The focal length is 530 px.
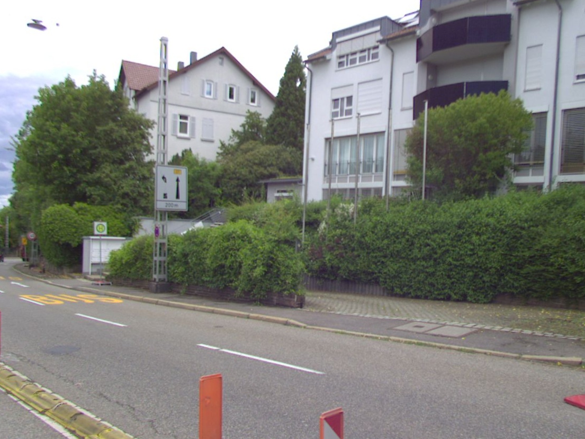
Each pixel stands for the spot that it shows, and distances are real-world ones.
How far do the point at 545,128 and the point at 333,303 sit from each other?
1253 centimetres

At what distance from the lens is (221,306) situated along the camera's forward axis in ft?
49.3

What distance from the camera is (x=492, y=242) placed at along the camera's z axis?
1463 cm

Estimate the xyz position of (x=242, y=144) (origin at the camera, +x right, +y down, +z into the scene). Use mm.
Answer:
(-4267, -6272, 46343)

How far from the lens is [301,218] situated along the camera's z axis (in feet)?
74.0

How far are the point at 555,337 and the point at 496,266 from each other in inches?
228

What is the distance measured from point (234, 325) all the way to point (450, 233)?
743 cm

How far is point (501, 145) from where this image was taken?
17364 millimetres

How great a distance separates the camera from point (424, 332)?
9.94 m

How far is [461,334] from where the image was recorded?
31.6ft

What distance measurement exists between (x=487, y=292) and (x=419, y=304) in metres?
2.04

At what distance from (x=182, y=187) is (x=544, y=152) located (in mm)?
14763

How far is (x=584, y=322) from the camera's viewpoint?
419 inches

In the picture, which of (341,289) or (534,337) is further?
(341,289)

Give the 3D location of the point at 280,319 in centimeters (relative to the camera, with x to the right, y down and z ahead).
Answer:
(-28, 229, 1238)

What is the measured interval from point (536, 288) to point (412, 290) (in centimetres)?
399

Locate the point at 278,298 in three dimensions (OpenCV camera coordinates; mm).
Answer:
(-373, 2124, 14575)

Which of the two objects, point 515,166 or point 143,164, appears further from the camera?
point 143,164

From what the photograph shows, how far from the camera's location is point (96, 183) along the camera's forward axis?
113 feet

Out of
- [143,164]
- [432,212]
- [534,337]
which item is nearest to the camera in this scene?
[534,337]

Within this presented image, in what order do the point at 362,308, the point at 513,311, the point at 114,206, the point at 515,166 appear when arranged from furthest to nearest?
1. the point at 114,206
2. the point at 515,166
3. the point at 362,308
4. the point at 513,311

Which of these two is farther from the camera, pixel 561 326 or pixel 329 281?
pixel 329 281

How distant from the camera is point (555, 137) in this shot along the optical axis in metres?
21.3
